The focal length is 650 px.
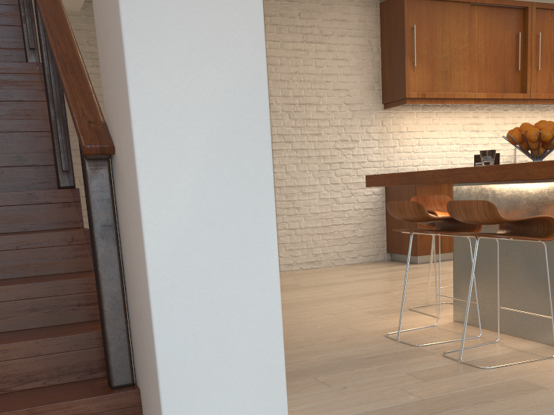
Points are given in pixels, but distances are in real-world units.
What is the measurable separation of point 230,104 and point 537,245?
1.95m

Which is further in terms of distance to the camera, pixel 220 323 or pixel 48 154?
pixel 48 154

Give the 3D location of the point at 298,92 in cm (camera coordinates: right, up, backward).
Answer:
(23, 115, -698)

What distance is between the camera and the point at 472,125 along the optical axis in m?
7.85

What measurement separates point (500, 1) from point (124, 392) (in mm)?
6502

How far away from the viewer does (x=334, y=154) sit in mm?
7141

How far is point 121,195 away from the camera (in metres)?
2.31

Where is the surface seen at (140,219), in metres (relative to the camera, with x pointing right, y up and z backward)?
(-0.42, -0.04, -2.05)

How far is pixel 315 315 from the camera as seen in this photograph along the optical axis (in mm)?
4424

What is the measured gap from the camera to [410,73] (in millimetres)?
6999

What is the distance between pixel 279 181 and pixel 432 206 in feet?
8.67

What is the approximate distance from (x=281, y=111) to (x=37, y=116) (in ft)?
10.9

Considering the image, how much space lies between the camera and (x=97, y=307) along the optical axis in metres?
2.81

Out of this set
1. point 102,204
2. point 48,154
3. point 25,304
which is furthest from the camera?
point 48,154

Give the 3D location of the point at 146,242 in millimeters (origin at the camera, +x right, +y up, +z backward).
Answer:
(-402, -109, -2046)

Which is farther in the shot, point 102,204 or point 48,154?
point 48,154

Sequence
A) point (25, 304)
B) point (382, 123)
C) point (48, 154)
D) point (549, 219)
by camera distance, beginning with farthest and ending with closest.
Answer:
point (382, 123) → point (48, 154) → point (549, 219) → point (25, 304)

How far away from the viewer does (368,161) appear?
7.30 metres

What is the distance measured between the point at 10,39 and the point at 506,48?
5.31 meters

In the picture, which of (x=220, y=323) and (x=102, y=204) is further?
(x=102, y=204)

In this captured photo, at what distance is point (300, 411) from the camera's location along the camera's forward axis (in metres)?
2.46

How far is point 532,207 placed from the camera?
3.35 m

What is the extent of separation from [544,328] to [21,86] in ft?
10.8
